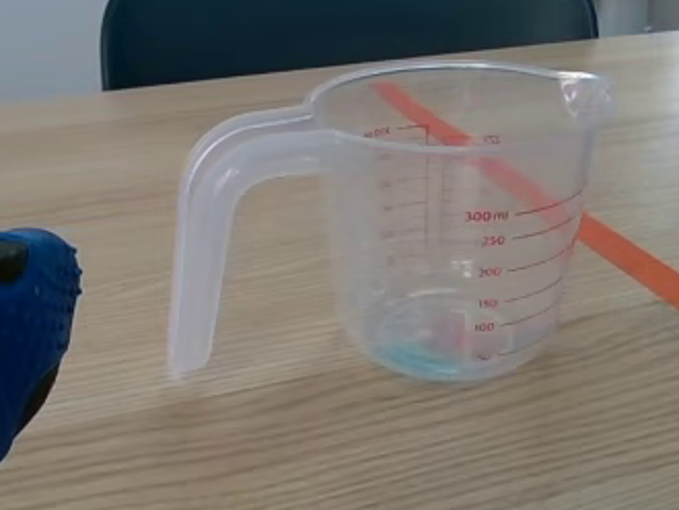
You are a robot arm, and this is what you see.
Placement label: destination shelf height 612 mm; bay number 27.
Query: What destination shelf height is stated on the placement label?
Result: 612 mm
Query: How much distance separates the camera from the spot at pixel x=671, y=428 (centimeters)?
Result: ~24.5 cm
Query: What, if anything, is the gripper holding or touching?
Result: Nothing that can be seen.
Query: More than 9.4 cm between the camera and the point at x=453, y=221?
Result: yes
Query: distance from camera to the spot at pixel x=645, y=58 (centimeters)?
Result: ~65.5 cm
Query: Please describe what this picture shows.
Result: A clear plastic measuring jug with red markings stands on a light wood-grain table, with an orange-red strip running across the tabletop, a dark chair back behind it and part of a blue textured gripper at the left edge.
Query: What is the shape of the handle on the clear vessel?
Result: The handle is an open hook that curves outward from the rim and then runs downward.
